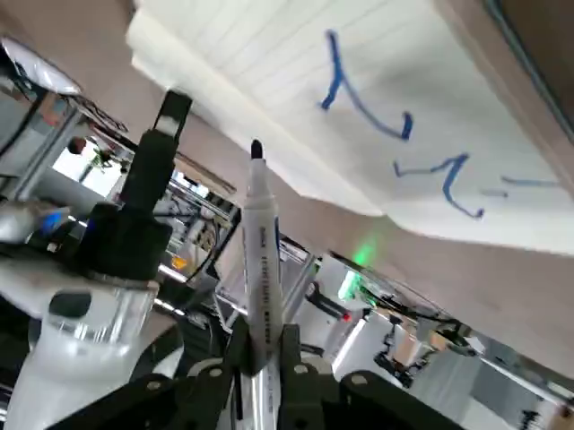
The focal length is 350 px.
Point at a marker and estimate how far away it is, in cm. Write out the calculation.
Location: (260, 210)
Opposite edges: (245, 285), (278, 284)
Apparent size = √((278 - 245)² + (285 - 284)²) = 33 px
Actual size ≈ 1.3 cm
Depth = focal length · actual size / apparent size = 350 · 1.3 / 33 = 13.8 cm
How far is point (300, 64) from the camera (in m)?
0.139
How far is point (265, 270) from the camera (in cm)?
13.5
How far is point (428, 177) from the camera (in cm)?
17.0
